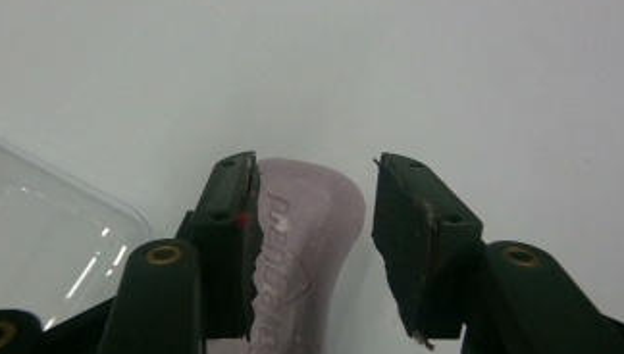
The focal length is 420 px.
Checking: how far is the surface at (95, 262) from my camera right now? 164 mm
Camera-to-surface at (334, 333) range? 157 mm
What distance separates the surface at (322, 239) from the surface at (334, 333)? 42 mm
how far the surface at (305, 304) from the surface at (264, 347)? 18 mm
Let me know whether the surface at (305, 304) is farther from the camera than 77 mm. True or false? true
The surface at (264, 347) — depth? 123 mm
